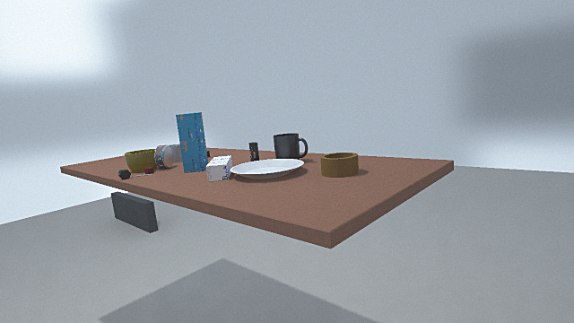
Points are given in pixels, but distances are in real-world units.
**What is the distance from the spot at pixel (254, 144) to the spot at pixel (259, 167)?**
9 cm

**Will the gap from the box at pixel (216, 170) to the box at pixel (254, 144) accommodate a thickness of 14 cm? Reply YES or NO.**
NO

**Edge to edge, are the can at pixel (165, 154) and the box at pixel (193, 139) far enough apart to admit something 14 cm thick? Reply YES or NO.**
NO

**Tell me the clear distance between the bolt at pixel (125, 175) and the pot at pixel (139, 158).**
4 cm

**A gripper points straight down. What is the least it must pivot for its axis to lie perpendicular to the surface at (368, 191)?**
0 degrees

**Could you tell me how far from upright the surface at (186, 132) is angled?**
0 degrees

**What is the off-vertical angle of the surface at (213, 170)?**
1 degree

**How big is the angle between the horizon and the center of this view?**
10 degrees

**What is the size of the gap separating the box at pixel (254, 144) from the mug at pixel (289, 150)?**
5 cm

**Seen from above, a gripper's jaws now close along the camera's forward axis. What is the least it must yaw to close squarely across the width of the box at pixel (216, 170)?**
86 degrees

